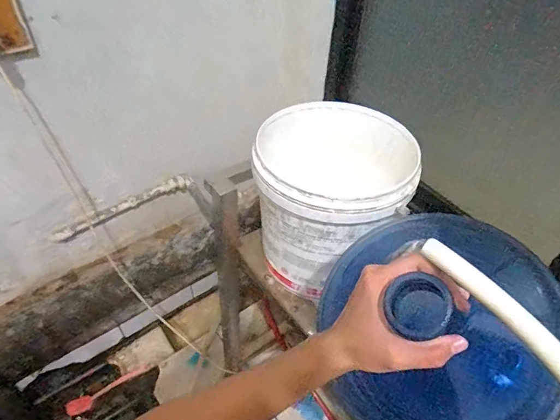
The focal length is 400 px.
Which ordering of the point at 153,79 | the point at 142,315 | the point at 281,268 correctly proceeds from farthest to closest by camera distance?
the point at 142,315 > the point at 153,79 > the point at 281,268

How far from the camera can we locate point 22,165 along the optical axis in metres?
1.01

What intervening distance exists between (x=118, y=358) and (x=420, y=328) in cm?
149.5

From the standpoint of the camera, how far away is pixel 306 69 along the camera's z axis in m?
1.34

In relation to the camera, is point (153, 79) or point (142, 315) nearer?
point (153, 79)

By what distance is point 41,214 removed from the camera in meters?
1.10

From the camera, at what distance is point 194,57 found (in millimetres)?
1160

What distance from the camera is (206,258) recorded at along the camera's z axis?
1543 millimetres

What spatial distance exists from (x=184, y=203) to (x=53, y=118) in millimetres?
483

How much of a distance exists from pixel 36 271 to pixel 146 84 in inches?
24.35

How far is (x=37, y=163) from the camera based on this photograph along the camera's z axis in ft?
3.35

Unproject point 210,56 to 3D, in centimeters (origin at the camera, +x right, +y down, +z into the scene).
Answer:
(-20.6, -45.5, 118.5)

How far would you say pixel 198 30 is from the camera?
113.6cm

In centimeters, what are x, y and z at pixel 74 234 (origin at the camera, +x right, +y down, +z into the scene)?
(-58.5, 6.9, 113.8)

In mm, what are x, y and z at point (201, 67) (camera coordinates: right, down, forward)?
(-235, -425, 1190)

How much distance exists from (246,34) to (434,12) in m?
0.56

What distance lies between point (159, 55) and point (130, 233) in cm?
54.3

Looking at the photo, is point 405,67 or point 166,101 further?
point 166,101

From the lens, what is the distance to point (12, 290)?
1140 mm

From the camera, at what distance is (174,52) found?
111.4 cm

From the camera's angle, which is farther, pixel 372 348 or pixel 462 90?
pixel 462 90

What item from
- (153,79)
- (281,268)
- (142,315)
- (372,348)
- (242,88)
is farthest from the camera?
(142,315)

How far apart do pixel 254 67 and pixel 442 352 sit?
1.15m
